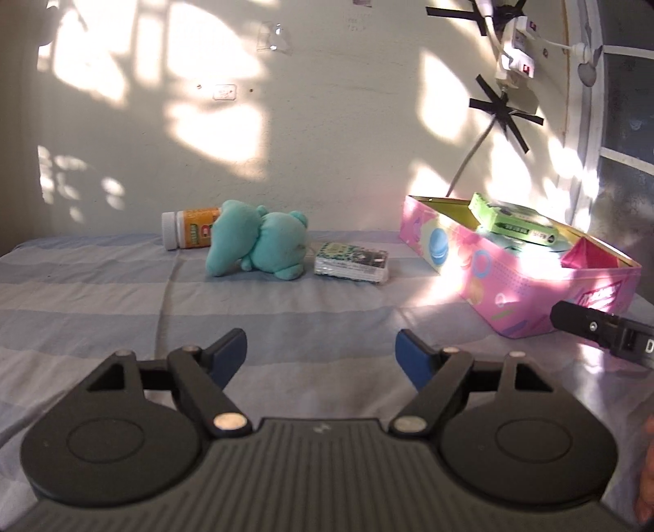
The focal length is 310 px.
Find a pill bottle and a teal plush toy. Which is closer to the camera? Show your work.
Pill bottle: at (184, 229), depth ≈ 37.5 cm
Teal plush toy: at (269, 242), depth ≈ 32.0 cm
Compare the depths: 32.0 < 37.5
Closer: teal plush toy
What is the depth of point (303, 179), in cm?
47.2
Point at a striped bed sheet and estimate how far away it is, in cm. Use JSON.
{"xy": [78, 300], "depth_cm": 24.7}
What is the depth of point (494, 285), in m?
0.26
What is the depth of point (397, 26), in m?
0.38
